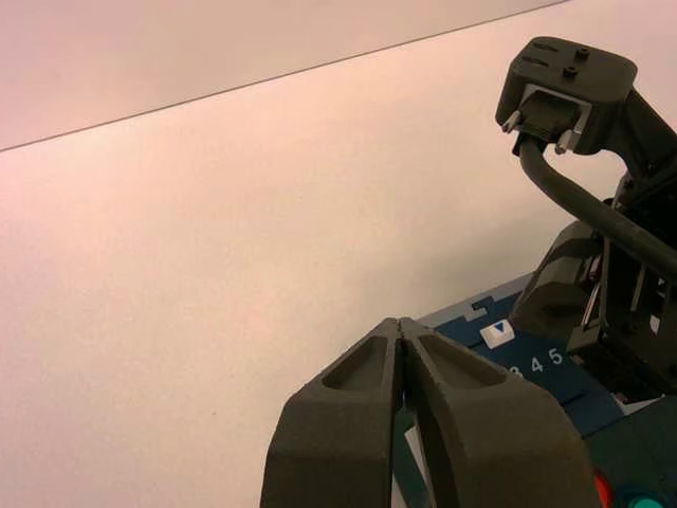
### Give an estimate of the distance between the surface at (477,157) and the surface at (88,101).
roughly 42.9 cm

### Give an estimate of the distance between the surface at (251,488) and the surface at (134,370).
roughly 14.2 cm

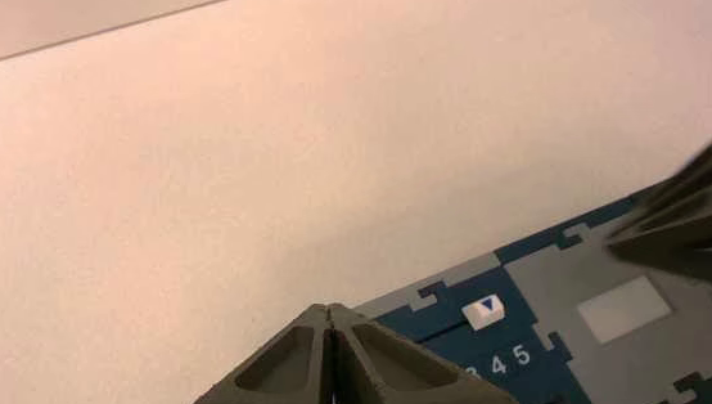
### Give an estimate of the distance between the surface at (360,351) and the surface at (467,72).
roughly 46.0 cm

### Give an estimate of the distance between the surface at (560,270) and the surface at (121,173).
roughly 33.6 cm

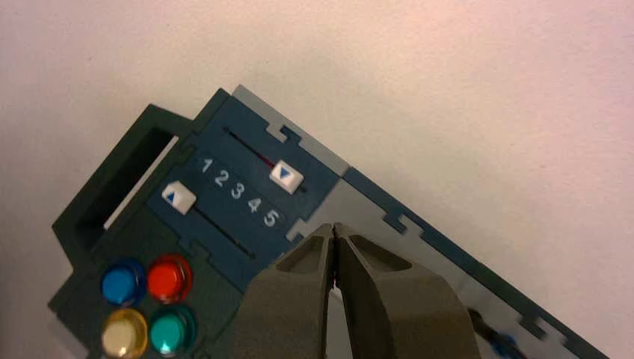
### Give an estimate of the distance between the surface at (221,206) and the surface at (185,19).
roughly 23.8 cm

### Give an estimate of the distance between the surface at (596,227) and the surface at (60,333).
roughly 42.4 cm

